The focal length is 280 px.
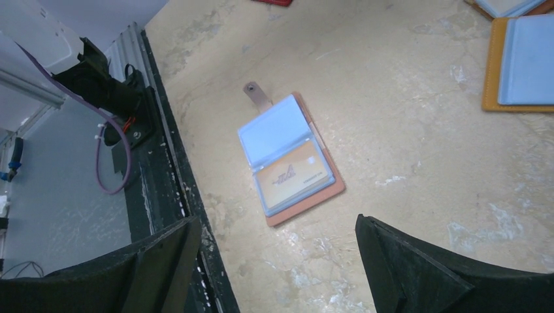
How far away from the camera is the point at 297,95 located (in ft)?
1.300

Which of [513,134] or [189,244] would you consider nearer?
[189,244]

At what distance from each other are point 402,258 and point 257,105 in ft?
1.156

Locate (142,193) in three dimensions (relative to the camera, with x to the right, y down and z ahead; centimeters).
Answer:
(-23.9, 5.8, 48.1)

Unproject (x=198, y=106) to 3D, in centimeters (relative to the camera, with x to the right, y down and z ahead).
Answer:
(-14.7, -9.4, 49.8)

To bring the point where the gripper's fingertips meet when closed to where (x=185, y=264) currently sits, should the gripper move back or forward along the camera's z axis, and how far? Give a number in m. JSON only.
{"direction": "back", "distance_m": 0.022}

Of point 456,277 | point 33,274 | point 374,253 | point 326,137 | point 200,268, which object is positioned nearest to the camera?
point 456,277

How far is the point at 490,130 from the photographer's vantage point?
0.892 feet

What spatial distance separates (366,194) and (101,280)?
27.7 cm

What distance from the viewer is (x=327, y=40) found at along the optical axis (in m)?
0.405

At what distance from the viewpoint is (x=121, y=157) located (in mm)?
546

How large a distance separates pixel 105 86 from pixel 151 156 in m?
0.143

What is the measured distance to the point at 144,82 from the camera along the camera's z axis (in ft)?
1.982

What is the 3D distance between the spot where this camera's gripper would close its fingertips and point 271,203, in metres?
0.205

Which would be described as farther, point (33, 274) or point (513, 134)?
point (33, 274)

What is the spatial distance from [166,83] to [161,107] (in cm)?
5.8

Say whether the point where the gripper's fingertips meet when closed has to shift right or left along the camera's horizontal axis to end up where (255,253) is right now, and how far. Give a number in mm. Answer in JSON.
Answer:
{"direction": "left", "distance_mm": 31}

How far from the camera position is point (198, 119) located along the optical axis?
48.7 centimetres

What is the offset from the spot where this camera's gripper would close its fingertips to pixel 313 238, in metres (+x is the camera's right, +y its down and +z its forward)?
(0.038, 0.054, 0.176)

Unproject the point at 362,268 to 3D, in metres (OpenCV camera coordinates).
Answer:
(0.082, 0.111, 0.287)

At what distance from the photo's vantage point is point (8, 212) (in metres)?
0.707

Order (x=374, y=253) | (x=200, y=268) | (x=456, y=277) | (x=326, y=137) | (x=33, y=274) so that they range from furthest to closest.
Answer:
1. (x=33, y=274)
2. (x=200, y=268)
3. (x=326, y=137)
4. (x=374, y=253)
5. (x=456, y=277)

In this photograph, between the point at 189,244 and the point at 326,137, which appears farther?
the point at 326,137

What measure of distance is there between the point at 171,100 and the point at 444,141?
18.33 inches

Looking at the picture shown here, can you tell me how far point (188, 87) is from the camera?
1.741ft

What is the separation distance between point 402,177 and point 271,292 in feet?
0.638

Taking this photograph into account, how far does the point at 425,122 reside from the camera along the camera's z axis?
0.995 ft
